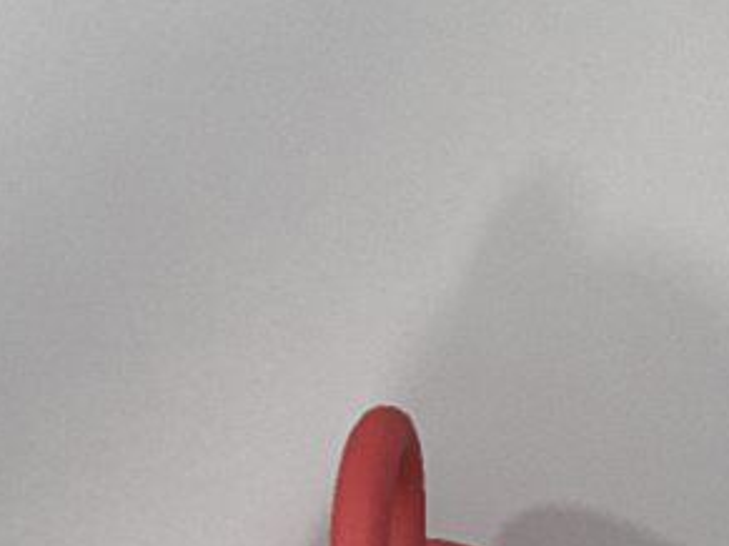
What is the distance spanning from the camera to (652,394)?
274 millimetres

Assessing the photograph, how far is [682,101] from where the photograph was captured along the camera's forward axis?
275mm

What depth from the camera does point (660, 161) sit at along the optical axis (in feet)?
0.903

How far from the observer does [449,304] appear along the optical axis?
28.2 centimetres
